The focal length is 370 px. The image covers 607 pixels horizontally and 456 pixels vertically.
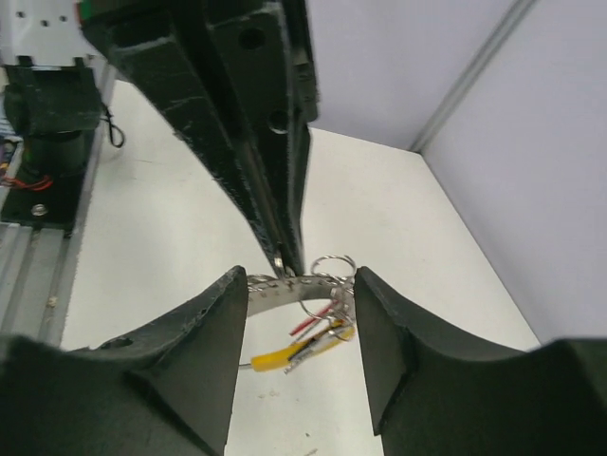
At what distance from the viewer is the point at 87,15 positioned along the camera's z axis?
0.351 ft

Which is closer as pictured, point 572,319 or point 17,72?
point 17,72

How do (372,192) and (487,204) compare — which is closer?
(372,192)

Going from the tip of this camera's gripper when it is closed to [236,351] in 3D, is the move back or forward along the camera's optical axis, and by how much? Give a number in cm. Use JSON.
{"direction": "back", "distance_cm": 2.9}

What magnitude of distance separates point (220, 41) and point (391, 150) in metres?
0.829

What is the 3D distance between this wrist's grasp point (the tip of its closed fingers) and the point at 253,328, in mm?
305

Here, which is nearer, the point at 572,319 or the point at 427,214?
the point at 572,319

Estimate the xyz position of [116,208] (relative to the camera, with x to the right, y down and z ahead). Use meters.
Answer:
(-0.240, -0.028, 0.466)

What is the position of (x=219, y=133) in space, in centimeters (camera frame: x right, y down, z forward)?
(-3.2, -3.6, 13.6)

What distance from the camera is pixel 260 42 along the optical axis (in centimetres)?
11.3

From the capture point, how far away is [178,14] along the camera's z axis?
11.0 cm

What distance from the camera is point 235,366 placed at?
11.9 centimetres

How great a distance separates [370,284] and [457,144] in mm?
859

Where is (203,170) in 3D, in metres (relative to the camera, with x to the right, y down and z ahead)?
(-0.159, -0.094, 0.578)

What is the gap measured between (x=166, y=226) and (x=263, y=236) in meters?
0.352

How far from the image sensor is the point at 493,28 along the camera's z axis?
0.785 meters

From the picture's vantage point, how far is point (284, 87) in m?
0.126

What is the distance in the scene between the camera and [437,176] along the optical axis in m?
0.921

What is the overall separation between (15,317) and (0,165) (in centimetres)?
21.2

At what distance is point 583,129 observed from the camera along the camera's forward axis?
2.062ft

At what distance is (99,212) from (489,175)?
73.8 cm

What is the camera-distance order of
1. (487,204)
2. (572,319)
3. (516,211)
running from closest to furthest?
(572,319) → (516,211) → (487,204)

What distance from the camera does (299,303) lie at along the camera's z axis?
1.581ft

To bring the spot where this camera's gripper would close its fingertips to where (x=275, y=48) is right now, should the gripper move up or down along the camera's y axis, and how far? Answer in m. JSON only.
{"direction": "up", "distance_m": 0.074}

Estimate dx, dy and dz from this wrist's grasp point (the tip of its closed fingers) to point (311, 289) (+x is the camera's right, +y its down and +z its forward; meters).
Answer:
(0.005, 0.011, 0.034)

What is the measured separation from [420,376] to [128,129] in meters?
0.614

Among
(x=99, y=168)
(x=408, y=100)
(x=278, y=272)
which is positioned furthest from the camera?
(x=408, y=100)
